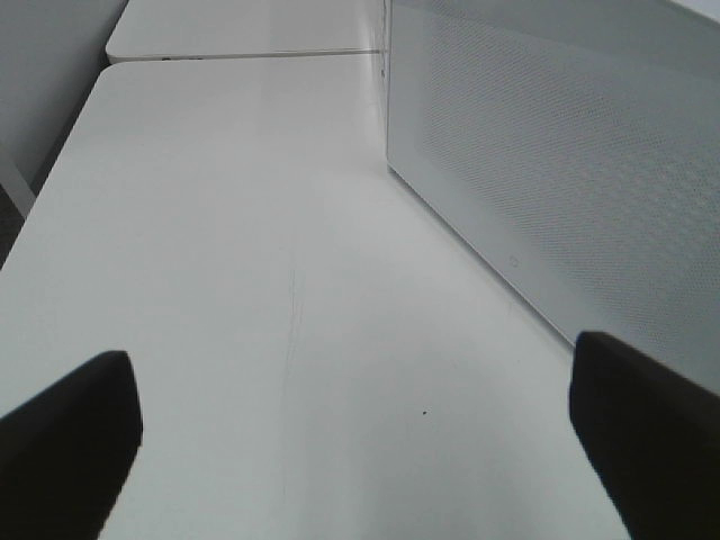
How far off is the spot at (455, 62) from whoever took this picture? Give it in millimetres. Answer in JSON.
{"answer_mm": 383}

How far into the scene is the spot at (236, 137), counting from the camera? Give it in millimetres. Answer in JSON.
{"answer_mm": 580}

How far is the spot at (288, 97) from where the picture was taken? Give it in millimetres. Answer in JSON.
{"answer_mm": 626}

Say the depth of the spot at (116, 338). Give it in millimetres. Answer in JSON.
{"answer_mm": 418}

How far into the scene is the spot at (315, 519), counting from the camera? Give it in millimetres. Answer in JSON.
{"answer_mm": 327}

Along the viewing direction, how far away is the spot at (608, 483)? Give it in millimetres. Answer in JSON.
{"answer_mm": 109}

